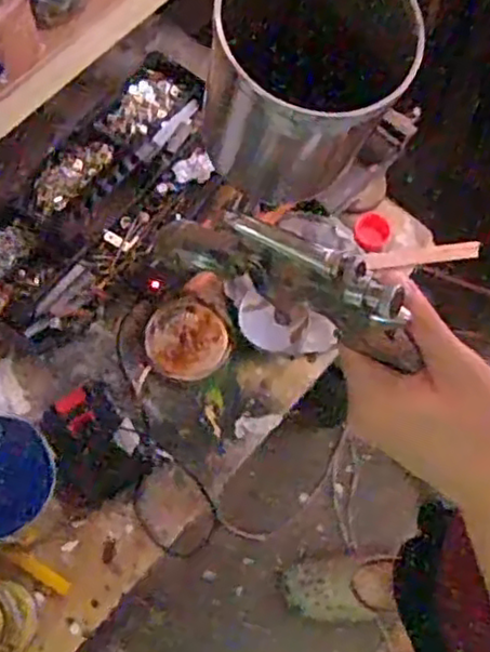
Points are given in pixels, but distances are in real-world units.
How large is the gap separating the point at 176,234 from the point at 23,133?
8.10 inches

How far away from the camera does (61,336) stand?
0.742 m

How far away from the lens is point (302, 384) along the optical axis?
73.4cm

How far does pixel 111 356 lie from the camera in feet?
2.487

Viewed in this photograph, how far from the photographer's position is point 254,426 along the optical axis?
0.730 metres

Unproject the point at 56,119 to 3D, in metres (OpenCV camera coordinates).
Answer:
(-0.214, -0.235, 0.801)

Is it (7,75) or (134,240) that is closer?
(7,75)

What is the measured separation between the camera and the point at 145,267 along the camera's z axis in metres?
0.766

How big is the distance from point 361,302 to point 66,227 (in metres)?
0.518

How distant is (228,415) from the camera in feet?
2.405

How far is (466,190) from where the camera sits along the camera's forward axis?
2.850 ft

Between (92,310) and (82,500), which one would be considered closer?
(82,500)

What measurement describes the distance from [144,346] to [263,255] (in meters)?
0.162

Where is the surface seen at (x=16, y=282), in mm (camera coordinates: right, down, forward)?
(-241, -46, 754)

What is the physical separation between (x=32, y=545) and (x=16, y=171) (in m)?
0.384

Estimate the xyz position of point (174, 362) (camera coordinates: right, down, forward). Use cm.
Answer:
(-7.3, 3.8, 74.4)

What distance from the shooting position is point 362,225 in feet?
2.645

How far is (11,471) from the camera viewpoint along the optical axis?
2.149 feet

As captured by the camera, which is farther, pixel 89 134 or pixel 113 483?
pixel 89 134

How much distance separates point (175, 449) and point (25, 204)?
0.305 metres

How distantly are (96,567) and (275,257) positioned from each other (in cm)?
35.9
